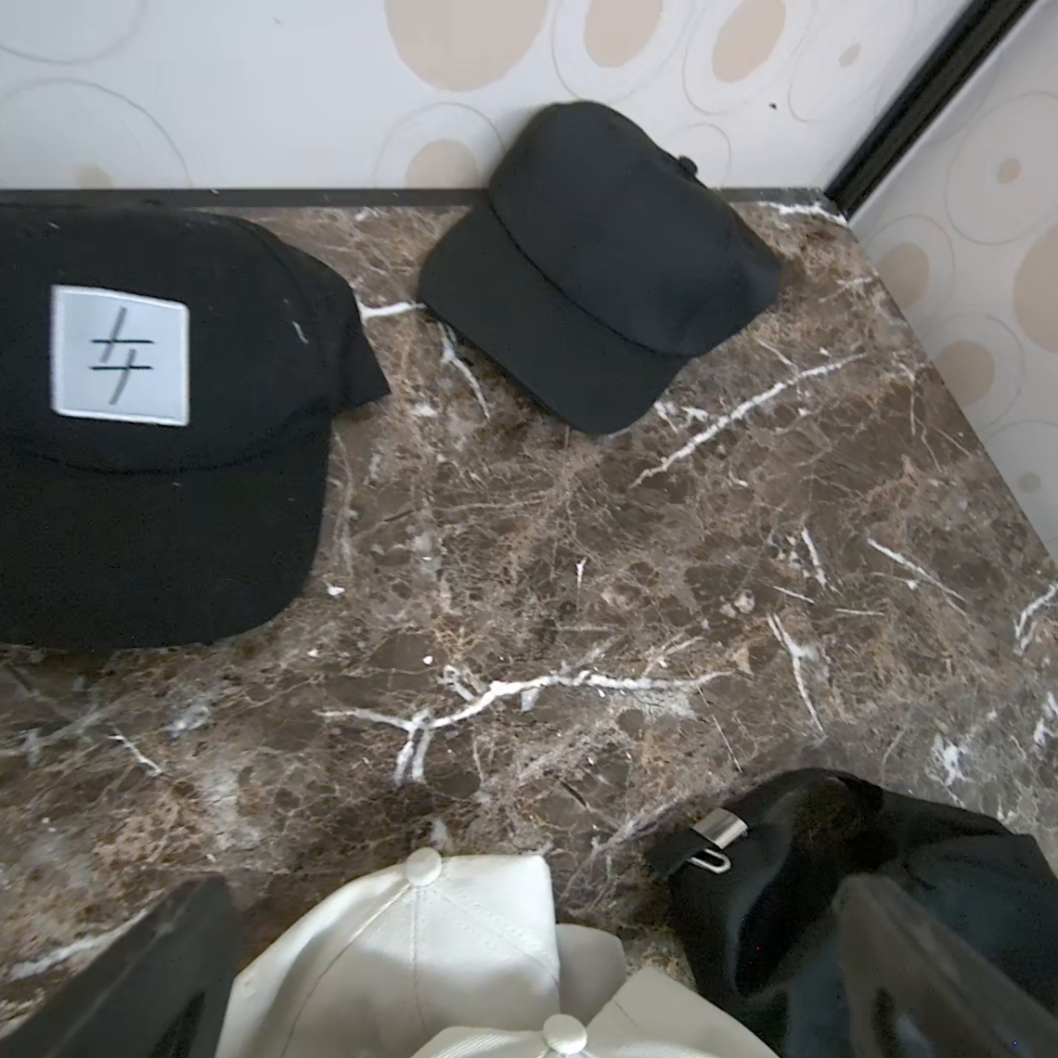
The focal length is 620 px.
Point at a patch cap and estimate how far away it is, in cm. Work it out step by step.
Location: (113, 425)
Edges: (128, 209), (128, 648)
Size in the image = 648 - 209 = 439 px
Physical size: about 17.8 cm
Depth = focal length * physical size / size in the image = 620 * 17.8 / 439 = 25.1 cm
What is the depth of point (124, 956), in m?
0.075
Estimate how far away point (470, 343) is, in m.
0.398
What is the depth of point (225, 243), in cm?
28.6
